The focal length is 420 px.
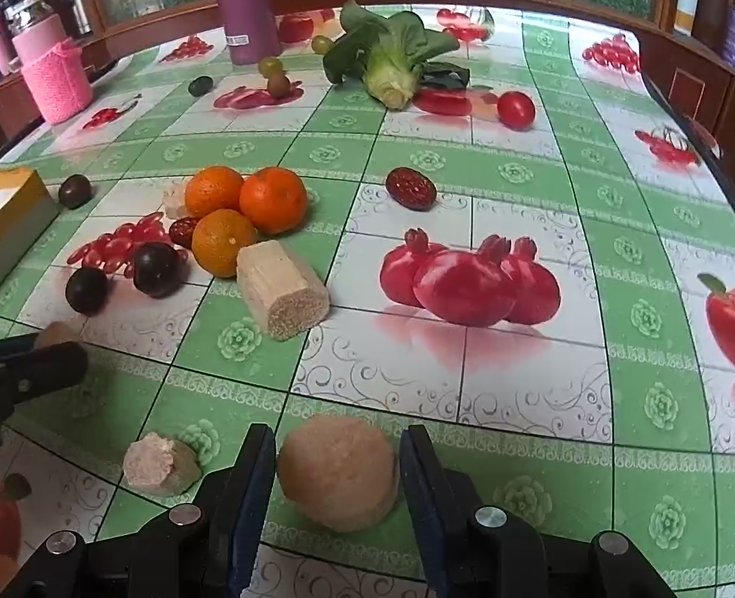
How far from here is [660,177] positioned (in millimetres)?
260

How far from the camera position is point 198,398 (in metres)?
0.162

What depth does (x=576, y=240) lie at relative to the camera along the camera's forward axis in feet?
0.700

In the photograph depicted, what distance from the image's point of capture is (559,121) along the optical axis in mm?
306

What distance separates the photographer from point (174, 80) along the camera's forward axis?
0.424m

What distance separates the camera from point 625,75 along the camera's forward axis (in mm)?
383

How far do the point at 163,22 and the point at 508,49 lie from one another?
3.819 feet

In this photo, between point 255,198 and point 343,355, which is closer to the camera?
point 343,355

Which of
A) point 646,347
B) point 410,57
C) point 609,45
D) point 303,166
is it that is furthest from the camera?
point 609,45

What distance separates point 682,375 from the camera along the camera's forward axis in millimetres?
158

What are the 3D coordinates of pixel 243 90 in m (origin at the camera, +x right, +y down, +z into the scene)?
(-0.118, -0.209, 0.368)

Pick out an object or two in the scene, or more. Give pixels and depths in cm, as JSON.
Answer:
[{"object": "pale tan chunk", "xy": [340, 473], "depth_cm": 9.7}, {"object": "brown fruit", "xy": [57, 334], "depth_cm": 15.4}]

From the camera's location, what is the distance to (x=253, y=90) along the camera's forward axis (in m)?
0.366

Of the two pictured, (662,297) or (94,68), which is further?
(94,68)

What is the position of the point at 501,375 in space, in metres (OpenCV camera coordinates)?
(0.055, 0.031, 0.164)

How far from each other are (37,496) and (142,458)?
7.0 cm

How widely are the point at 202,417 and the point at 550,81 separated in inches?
17.01

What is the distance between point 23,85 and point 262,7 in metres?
1.351
